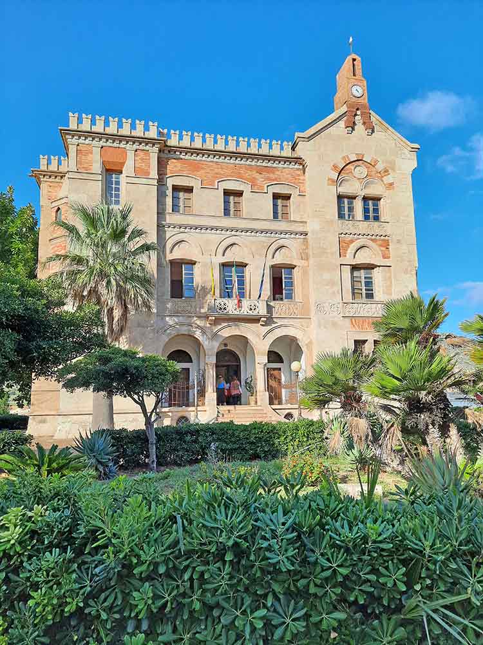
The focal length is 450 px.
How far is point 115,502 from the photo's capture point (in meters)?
3.24

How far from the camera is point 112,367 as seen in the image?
11.0 metres

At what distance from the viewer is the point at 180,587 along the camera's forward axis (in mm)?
2609

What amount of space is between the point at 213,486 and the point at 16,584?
53.6 inches

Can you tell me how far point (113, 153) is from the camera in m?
22.2

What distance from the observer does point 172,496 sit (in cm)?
318

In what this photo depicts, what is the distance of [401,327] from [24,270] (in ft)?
70.2

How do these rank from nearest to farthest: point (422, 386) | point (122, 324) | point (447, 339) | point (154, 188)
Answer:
point (422, 386), point (447, 339), point (122, 324), point (154, 188)

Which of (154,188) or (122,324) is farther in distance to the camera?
(154,188)

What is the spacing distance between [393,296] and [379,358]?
15570 mm

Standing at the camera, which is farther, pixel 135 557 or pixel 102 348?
pixel 102 348

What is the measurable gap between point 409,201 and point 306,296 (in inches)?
326

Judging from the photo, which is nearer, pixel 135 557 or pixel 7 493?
pixel 135 557

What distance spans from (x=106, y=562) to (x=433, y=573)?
1.96 meters

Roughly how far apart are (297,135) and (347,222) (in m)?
5.42

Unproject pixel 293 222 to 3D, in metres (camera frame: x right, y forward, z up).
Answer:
(2.82, 24.28, 5.45)

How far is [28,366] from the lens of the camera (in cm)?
945

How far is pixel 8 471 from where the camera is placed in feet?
20.2

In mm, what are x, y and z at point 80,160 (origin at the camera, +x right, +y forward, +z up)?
(-7832, 21734, 7895)

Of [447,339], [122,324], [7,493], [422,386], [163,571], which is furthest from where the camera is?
[122,324]

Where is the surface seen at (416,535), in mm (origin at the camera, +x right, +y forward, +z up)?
(1075, 2740, -1308)

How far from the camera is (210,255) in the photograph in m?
23.2

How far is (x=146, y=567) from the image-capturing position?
256 cm
